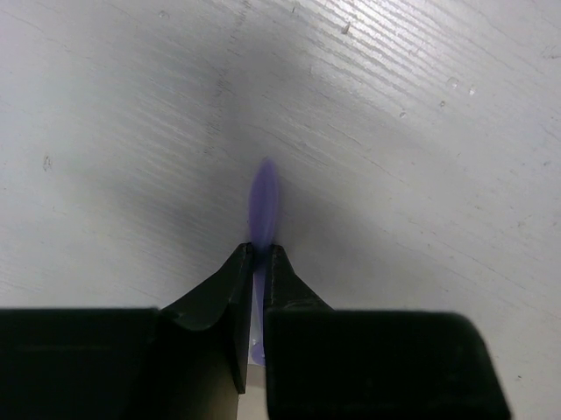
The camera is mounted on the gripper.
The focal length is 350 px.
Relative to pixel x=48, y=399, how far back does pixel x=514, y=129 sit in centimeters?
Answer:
Approx. 9.6 cm.
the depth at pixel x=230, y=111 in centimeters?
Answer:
Approx. 12.3 cm.
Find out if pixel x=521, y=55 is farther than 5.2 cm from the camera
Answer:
Yes.
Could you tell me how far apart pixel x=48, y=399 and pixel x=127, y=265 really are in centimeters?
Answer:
Approx. 13.5 cm.
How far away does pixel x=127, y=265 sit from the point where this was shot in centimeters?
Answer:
Approx. 15.5 cm.
